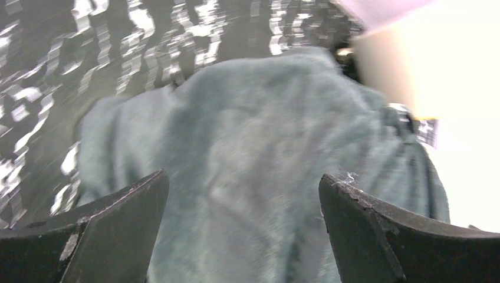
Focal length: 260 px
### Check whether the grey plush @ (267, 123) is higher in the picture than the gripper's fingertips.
Yes.

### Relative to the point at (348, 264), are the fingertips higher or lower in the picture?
In the picture, the fingertips appear higher than the point at (348, 264).

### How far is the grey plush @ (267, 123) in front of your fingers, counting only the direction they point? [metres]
Roughly 0.116 m.

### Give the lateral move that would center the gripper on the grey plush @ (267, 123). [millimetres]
Should be 27 mm to the right.

